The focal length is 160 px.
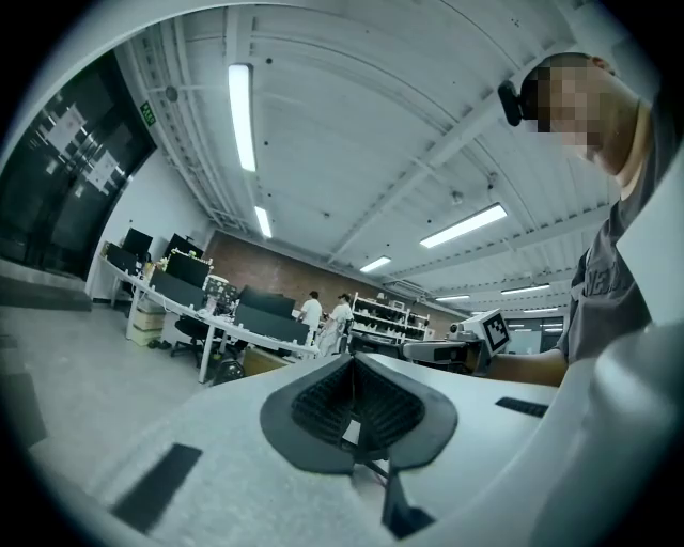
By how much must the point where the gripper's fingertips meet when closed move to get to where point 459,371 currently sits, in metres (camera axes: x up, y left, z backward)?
(-0.111, -0.184, -0.104)

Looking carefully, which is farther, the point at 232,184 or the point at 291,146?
the point at 232,184

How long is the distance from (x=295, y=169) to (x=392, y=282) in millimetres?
3998

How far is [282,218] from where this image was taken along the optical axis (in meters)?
3.442

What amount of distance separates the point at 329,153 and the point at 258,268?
3656mm

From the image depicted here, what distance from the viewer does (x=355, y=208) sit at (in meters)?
2.579

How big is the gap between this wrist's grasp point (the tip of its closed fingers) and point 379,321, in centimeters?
490.0

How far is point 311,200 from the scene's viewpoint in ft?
8.588

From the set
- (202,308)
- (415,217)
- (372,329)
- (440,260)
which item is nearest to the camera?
(202,308)

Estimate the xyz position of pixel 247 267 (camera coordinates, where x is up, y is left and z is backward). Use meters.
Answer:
(0.173, 2.752, -4.139)

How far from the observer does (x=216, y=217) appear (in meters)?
3.585

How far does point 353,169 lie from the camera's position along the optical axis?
1825 mm

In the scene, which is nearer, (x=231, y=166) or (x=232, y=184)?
(x=231, y=166)

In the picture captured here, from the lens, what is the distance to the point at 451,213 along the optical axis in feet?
6.552

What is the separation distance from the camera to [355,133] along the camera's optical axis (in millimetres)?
1348

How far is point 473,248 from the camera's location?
8.348ft

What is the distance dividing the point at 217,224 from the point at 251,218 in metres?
1.496

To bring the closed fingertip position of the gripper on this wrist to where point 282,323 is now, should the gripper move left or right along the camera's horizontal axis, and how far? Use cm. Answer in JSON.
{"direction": "left", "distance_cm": 69.6}

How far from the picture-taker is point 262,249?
14.212ft

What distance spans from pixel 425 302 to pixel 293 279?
418.3cm

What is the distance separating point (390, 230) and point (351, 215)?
2.554ft

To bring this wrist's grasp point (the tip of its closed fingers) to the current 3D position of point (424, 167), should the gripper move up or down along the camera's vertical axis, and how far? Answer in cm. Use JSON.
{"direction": "up", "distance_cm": 106.3}

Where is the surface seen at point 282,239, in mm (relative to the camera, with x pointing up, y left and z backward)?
(991, 1820, -4473)

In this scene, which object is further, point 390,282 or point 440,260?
point 390,282

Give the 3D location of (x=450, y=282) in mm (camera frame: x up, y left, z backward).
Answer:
(-268, -3182, -4379)

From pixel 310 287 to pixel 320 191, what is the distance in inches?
110.86

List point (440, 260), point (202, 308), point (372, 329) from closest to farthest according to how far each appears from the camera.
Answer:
point (202, 308) → point (440, 260) → point (372, 329)
